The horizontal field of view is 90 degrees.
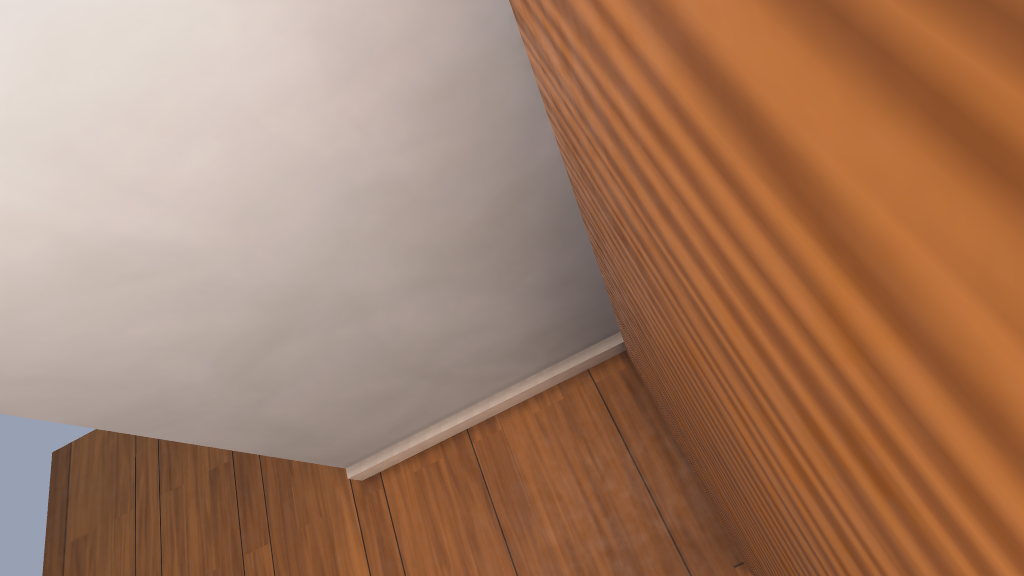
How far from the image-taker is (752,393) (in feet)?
1.435

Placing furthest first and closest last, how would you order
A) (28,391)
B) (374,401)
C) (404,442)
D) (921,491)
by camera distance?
(404,442) > (374,401) > (28,391) > (921,491)

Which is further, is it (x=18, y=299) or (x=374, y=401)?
(x=374, y=401)

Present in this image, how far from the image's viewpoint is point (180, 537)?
84.69 inches

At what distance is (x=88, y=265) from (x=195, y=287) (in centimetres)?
15.1

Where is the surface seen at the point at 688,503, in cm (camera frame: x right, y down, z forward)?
(57.0, 69.6, 164.9)

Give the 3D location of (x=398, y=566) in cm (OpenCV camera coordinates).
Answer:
(-40.9, 100.4, 183.9)

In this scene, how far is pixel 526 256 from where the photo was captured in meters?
1.200

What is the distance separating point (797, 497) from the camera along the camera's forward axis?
1.537 ft

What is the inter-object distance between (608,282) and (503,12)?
0.689 metres

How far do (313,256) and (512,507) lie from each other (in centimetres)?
126.1

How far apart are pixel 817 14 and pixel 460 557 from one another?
1952 millimetres

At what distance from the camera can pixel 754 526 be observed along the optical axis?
870 millimetres

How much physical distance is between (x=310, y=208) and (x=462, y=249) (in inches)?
13.29

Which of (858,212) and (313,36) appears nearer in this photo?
(858,212)

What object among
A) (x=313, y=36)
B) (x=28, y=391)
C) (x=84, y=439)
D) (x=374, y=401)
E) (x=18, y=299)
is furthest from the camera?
(x=84, y=439)

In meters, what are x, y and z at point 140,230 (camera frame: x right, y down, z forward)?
(-0.546, -0.085, 0.750)

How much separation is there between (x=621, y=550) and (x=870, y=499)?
1.543 meters

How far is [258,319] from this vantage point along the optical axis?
1020mm

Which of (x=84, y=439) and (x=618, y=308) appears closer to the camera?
(x=618, y=308)

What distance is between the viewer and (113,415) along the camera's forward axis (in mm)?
1103

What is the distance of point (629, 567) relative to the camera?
1.626 metres

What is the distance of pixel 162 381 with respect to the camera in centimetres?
106.9
